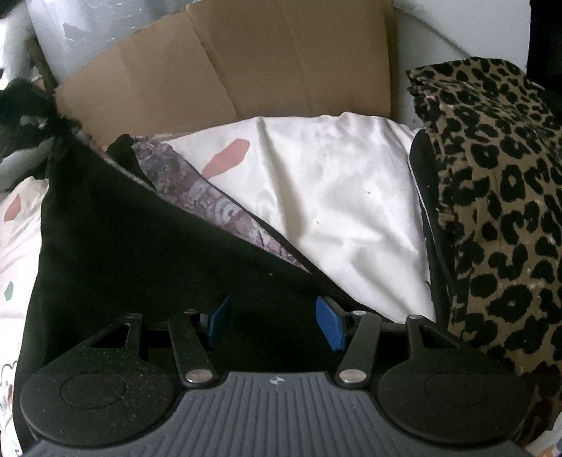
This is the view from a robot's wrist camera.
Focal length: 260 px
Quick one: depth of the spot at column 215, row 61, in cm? 28.9 centimeters
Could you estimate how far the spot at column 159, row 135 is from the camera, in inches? 17.6 inches
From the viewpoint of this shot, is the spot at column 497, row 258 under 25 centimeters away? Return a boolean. true
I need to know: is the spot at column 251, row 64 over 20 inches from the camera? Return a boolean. false
